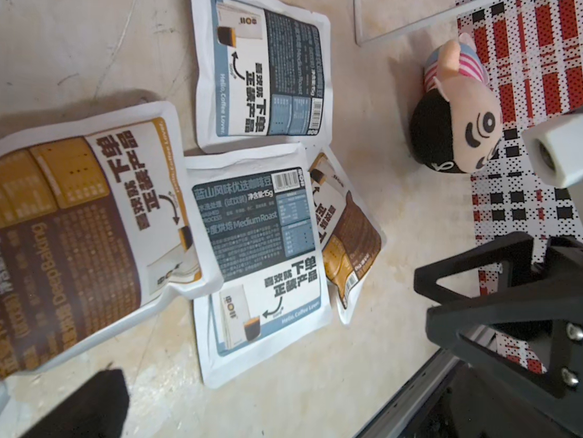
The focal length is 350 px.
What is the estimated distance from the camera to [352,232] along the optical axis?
0.29 meters

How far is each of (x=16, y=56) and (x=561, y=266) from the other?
0.29m

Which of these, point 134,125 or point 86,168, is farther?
point 134,125

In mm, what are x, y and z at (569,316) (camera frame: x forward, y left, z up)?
(171, -130, -42)

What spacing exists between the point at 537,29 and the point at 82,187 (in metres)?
0.78

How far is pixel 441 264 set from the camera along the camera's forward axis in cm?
25.0

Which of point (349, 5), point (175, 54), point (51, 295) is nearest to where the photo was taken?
point (51, 295)

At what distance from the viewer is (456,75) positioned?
0.42 meters

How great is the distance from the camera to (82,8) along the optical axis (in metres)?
0.16

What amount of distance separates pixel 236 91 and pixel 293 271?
0.382 ft

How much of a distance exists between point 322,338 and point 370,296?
8.3cm

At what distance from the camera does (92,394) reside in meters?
0.09

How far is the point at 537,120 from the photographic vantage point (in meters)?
0.63

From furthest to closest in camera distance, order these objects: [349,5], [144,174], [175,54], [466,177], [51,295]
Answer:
[466,177] → [349,5] → [175,54] → [144,174] → [51,295]

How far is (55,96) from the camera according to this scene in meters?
0.15

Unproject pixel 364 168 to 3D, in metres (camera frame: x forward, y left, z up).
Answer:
(0.360, -0.075, 0.050)

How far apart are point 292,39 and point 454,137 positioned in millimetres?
241

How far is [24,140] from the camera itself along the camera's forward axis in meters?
0.14

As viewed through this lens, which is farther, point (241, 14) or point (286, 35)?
point (286, 35)

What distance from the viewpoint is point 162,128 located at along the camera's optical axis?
174 mm

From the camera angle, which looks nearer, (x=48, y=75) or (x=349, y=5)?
(x=48, y=75)

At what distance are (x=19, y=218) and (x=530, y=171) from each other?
2.465 feet

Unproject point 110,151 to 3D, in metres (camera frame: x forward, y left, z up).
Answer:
(0.151, 0.078, 0.028)
